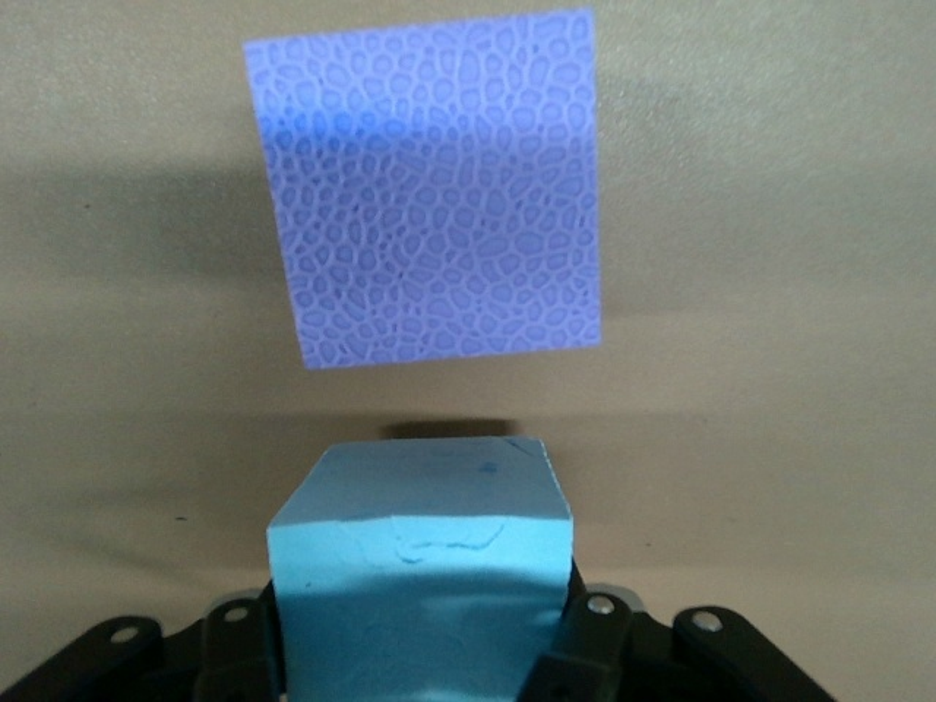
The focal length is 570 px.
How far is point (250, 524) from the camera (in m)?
0.193
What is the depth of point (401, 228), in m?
0.101
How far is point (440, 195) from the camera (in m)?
0.099
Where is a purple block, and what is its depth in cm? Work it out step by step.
Pixel: (430, 146)
Edge pixels: (276, 207), (596, 176)
Apparent size = √((596 − 276)² + (207 − 176)²) = 321 px
Physical size ≈ 5.7 cm
Depth = focal length × physical size / apparent size = 570 × 5.7 / 321 = 10.1 cm
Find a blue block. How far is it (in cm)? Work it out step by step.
Pixel: (420, 552)
Edge pixels: (272, 569), (569, 569)
Apparent size = 569 − 272 = 297 px
Physical size ≈ 5.9 cm
Depth = focal length × physical size / apparent size = 570 × 5.9 / 297 = 11.3 cm
